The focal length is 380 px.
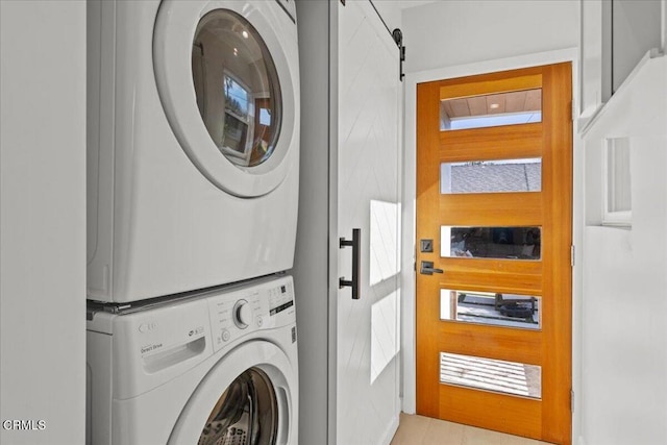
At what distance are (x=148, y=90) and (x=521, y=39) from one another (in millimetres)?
2261

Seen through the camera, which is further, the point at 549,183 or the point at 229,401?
the point at 549,183

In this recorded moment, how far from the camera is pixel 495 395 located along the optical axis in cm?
224

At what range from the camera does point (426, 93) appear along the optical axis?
2.41 meters

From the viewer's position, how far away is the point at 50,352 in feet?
1.22

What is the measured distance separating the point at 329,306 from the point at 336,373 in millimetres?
230

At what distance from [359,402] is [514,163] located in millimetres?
1584

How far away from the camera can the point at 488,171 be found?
2248mm

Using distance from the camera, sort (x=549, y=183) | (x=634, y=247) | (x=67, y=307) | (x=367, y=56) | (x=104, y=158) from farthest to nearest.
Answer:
(x=549, y=183) > (x=367, y=56) > (x=634, y=247) > (x=104, y=158) > (x=67, y=307)

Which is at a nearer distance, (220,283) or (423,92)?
(220,283)

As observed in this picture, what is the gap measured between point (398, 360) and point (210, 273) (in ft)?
5.69

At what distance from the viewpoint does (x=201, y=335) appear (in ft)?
2.49

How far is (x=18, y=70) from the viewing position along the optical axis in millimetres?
350

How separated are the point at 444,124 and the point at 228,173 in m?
1.89

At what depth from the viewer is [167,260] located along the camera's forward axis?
0.69m

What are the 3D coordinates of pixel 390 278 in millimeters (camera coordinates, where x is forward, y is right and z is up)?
(2023, 305, -303)

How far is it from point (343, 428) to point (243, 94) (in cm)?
117

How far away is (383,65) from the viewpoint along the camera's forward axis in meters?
1.83

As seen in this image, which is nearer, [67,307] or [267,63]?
[67,307]

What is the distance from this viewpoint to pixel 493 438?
216cm

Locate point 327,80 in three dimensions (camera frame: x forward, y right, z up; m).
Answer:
(1.23, -0.02, 0.46)

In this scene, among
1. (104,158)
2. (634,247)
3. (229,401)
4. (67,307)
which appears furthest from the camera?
(634,247)

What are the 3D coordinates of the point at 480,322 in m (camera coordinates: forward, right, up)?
(2.28, 0.89, -0.61)
